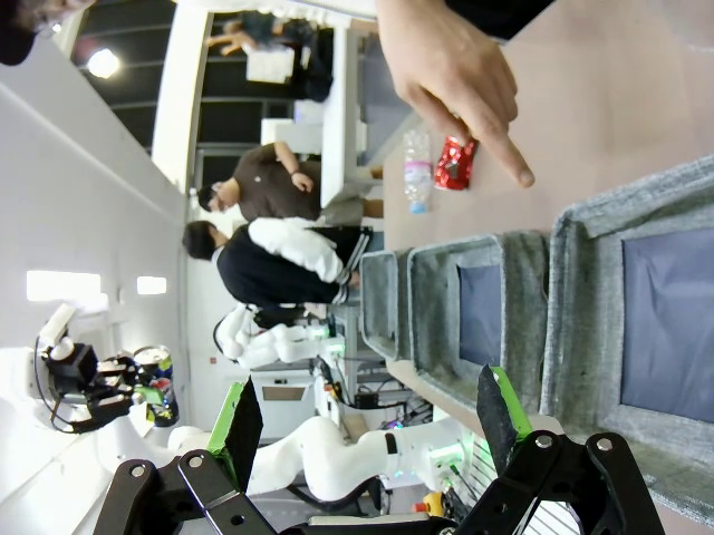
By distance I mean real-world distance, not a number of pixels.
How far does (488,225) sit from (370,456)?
1.960 ft

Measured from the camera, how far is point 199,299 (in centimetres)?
556.0

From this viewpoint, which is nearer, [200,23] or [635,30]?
[635,30]

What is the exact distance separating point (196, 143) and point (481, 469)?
574.8 cm

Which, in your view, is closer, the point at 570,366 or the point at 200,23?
the point at 570,366

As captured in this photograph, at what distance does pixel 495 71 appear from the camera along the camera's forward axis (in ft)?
0.929

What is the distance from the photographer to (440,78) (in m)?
0.286

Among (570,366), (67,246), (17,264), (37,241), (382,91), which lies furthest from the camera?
(382,91)

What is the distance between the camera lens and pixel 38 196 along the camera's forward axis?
1.930m

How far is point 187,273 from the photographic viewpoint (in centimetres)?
553.4

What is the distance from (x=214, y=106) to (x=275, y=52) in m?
1.352

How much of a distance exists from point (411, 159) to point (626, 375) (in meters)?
0.595

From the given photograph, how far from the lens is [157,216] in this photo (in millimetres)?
4461

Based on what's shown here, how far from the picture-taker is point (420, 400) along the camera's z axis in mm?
2629

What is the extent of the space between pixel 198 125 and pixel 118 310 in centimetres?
325.2

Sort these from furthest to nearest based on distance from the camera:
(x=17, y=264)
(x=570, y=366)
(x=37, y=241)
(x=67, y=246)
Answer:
1. (x=67, y=246)
2. (x=37, y=241)
3. (x=17, y=264)
4. (x=570, y=366)

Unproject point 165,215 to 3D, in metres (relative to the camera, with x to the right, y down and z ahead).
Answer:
(-2.405, -0.786, 4.798)

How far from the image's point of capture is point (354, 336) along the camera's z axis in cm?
235.3

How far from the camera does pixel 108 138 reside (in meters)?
2.939

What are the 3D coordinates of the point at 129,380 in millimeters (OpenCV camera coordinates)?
(-311, 143, 497)

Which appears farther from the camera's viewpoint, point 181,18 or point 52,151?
point 181,18

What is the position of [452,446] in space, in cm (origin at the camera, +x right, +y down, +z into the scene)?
(24.0, 41.7, 93.3)

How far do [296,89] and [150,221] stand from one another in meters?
2.834
